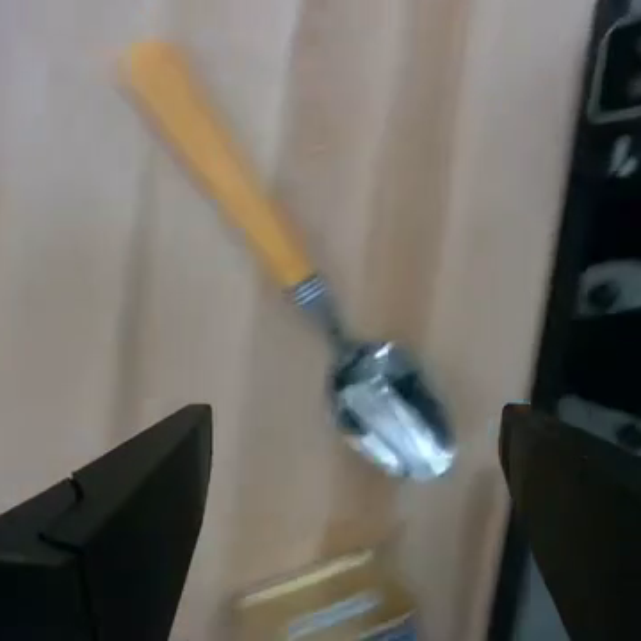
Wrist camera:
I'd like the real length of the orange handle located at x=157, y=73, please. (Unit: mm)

98 millimetres

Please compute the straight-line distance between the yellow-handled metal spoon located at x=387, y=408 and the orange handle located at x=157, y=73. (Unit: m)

0.144 metres

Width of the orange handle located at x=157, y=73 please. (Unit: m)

0.017 metres

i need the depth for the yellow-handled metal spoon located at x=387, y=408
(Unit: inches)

8.7 inches

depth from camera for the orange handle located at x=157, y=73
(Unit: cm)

19.4 centimetres

